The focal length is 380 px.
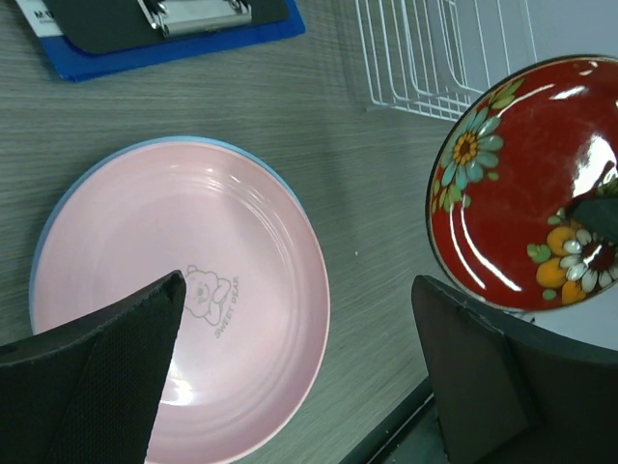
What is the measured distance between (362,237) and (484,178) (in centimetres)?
18.3

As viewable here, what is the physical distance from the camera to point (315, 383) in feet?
1.095

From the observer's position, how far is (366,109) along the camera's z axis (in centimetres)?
43.3

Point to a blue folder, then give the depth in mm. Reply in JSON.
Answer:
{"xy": [194, 43], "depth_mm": 283}

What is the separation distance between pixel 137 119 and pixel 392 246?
296mm

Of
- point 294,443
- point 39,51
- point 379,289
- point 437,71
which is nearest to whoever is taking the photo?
point 39,51

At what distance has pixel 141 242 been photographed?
0.229 m

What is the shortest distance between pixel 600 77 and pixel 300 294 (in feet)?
0.770

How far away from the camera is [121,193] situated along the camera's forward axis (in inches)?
8.56

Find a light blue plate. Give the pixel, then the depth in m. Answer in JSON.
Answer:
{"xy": [67, 194], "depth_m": 0.192}

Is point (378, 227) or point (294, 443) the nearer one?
point (294, 443)

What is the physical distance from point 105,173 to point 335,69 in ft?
0.926

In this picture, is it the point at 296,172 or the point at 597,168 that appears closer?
the point at 597,168

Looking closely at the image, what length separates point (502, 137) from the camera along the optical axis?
0.220 m

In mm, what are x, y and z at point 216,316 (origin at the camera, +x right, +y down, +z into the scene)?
(-63, 56, 257)

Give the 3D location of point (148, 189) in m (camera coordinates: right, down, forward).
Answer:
(-0.099, -0.027, 0.232)

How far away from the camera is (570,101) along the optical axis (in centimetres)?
21.1

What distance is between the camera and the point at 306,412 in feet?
1.060

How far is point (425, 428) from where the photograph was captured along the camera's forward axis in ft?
1.442
